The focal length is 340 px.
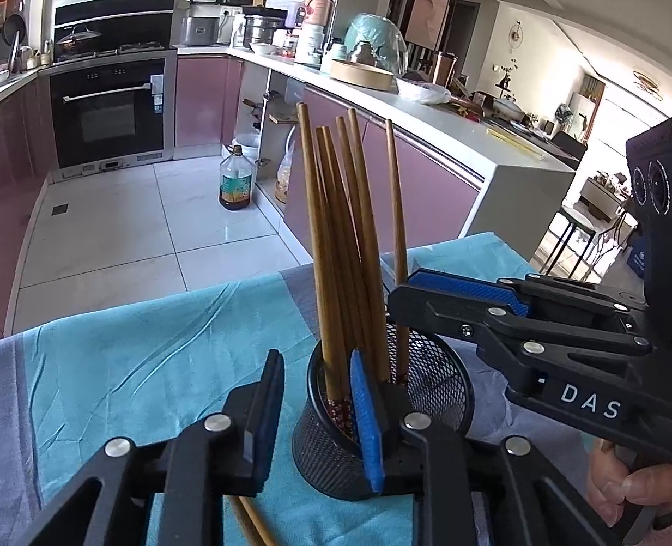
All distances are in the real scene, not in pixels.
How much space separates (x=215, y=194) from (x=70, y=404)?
5.728 feet

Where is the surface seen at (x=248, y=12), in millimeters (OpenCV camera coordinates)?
(-468, -1479, 1430)

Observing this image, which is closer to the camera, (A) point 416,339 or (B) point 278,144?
(A) point 416,339

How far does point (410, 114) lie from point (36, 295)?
1514 millimetres

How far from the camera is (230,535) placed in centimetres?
15.2

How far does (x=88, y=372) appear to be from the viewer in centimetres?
19.8

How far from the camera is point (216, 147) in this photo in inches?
82.84

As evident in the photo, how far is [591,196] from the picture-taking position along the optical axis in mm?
3478

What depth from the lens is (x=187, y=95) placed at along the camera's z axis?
68.44 inches

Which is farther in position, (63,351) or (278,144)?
(278,144)

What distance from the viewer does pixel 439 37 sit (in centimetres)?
287.1

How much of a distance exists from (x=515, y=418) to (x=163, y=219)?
5.470 feet

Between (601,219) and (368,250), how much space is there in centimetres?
482.2

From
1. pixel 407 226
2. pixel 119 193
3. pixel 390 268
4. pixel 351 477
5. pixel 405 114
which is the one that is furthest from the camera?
pixel 119 193

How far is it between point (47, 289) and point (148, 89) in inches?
51.71

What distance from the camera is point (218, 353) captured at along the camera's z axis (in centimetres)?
25.1

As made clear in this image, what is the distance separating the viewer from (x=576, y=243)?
2.722 meters

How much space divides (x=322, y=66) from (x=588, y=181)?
4185mm

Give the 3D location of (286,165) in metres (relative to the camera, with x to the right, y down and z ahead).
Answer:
(-0.228, -0.502, 1.505)

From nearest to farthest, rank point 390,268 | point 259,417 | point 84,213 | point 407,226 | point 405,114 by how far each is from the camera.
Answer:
1. point 259,417
2. point 390,268
3. point 405,114
4. point 407,226
5. point 84,213

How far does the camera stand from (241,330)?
272 mm

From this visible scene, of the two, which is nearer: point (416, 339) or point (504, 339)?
point (504, 339)

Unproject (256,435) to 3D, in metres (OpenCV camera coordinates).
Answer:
(-0.020, 0.041, 0.076)
